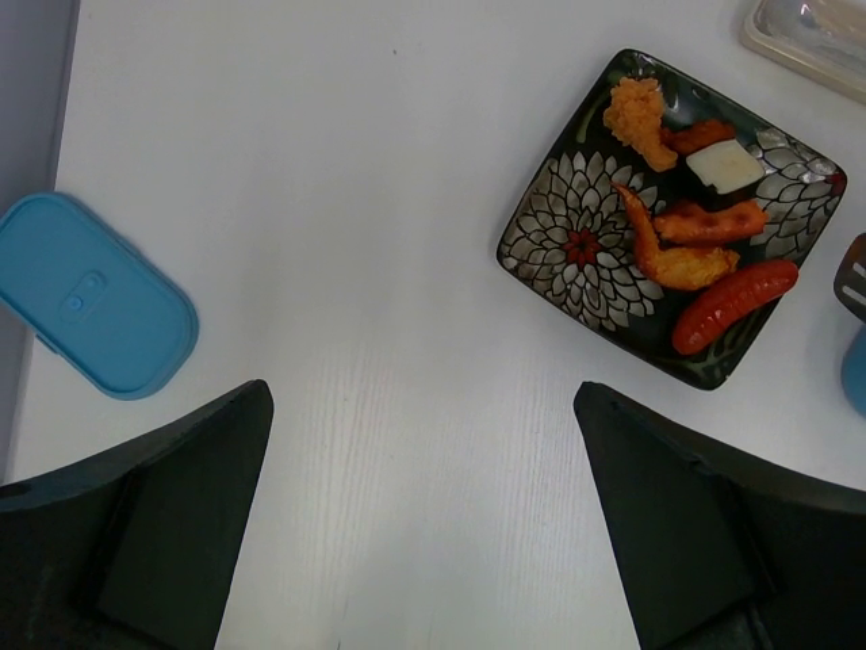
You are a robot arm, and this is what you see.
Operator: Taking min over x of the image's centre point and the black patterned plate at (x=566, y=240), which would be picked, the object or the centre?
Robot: the centre
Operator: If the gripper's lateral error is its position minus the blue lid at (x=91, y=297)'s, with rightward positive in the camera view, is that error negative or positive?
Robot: positive
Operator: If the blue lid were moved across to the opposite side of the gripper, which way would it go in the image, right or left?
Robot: right
